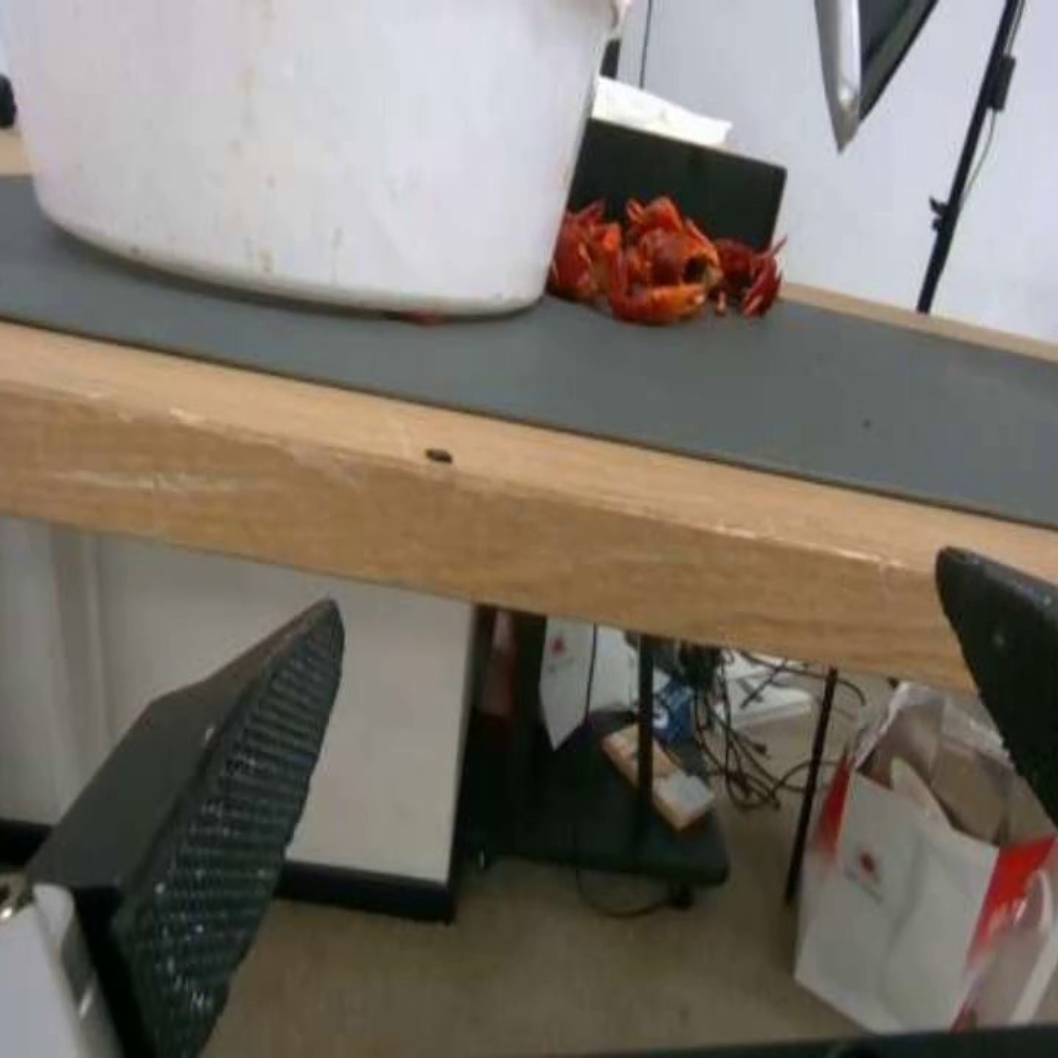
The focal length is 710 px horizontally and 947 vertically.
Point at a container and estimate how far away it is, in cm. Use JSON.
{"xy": [357, 152], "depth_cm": 19.9}
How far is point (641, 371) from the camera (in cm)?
24.0
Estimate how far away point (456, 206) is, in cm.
22.0
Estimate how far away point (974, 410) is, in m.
0.30
